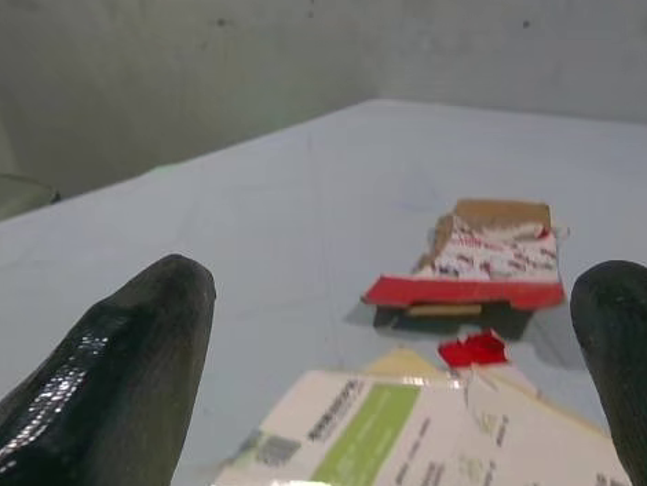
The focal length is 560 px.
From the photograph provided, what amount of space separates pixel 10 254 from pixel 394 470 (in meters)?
0.365

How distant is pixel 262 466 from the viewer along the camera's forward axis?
0.207m

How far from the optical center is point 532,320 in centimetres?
32.0

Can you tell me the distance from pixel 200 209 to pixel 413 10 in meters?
0.553

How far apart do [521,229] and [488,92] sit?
51.6 centimetres

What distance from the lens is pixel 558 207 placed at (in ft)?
1.540

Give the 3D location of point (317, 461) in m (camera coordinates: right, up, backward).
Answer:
(-0.003, -0.081, -0.205)

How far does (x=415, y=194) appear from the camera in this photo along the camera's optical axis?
51.1cm

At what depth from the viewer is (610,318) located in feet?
0.283

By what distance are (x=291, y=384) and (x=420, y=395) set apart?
0.081 m

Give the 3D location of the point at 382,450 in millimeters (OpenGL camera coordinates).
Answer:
(21, -77, -203)

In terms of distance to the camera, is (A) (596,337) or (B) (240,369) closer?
(A) (596,337)

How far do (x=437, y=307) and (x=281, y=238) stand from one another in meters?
0.164

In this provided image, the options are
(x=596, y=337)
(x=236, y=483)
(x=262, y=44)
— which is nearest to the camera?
(x=596, y=337)

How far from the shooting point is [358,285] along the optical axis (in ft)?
1.204

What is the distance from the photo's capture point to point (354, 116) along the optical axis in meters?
0.837

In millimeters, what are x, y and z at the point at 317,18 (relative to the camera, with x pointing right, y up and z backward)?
(-12, 376, -938)

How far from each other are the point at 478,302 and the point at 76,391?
0.272 metres

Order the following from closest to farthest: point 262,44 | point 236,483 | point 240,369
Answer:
point 236,483 < point 240,369 < point 262,44

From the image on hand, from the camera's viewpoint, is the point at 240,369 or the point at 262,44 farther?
the point at 262,44

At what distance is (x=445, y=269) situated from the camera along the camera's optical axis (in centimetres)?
36.8

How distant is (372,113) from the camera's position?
0.848m

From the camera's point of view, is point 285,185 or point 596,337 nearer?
point 596,337
